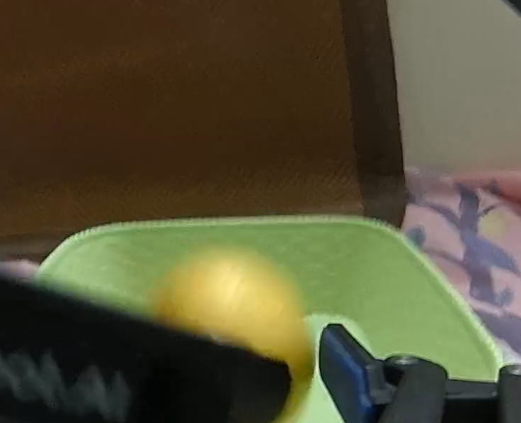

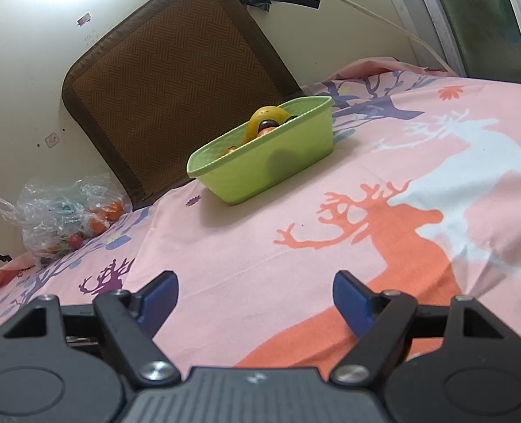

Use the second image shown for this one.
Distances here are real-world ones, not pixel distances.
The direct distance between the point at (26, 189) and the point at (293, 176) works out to 60 cm.
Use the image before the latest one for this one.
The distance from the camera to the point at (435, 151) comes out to 41 cm.
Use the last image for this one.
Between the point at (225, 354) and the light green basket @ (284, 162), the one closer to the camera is the point at (225, 354).
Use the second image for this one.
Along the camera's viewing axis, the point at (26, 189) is 59 cm out.
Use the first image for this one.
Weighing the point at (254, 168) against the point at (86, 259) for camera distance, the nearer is the point at (86, 259).
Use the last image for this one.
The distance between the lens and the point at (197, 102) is 56 cm.
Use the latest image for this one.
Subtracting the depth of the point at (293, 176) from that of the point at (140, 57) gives 19 cm.
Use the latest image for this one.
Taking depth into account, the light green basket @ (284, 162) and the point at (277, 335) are 20 cm apart.
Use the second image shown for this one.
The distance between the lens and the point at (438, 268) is 15 cm.
